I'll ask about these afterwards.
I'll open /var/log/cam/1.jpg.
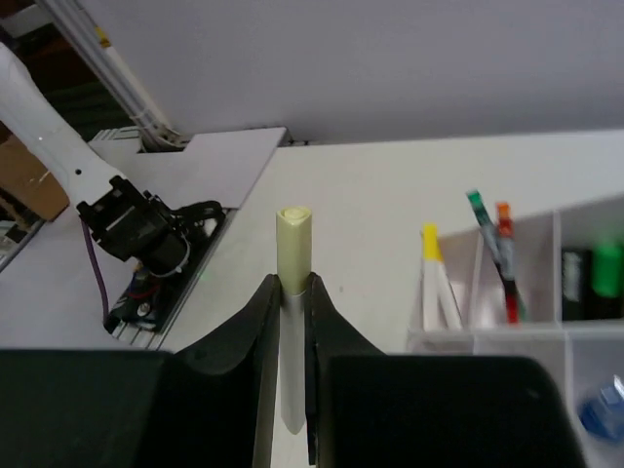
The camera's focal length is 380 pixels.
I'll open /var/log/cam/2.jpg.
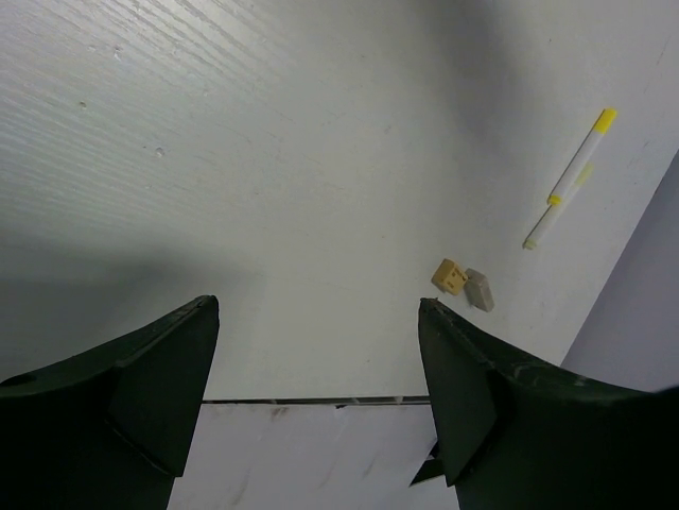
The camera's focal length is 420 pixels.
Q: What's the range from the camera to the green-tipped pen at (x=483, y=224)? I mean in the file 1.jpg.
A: 30.2 cm.
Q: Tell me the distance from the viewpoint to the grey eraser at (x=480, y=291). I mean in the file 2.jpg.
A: Approximately 39.7 cm.
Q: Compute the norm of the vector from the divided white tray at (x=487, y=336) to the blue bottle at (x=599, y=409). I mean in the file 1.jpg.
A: Roughly 6.8 cm in a straight line.
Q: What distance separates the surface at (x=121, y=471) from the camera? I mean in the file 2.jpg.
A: The depth is 8.3 cm.
